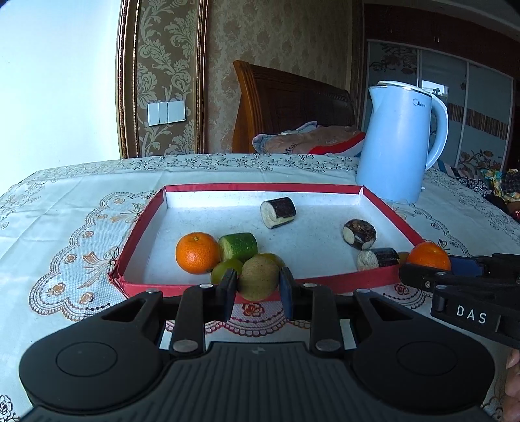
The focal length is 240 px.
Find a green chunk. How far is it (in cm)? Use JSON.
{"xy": [240, 246], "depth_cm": 23.2}
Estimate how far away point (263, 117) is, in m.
1.232
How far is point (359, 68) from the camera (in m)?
2.509
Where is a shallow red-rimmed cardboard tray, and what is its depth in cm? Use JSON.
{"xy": [217, 210], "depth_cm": 34.5}
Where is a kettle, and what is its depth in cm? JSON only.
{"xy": [394, 161], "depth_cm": 40.4}
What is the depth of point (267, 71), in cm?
125.1
